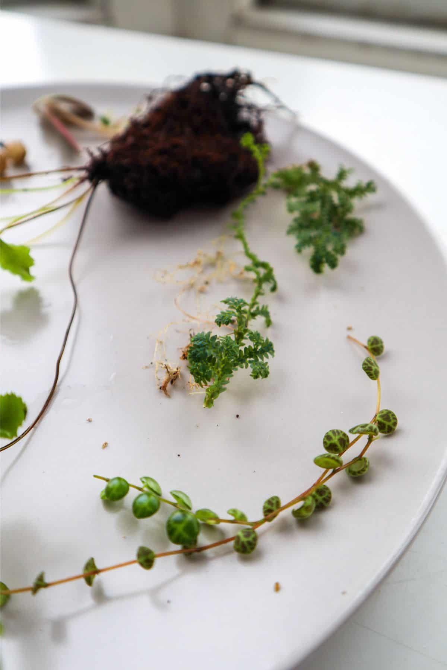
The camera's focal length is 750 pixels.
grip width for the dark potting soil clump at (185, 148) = 4.4cm
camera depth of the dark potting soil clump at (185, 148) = 25.6cm
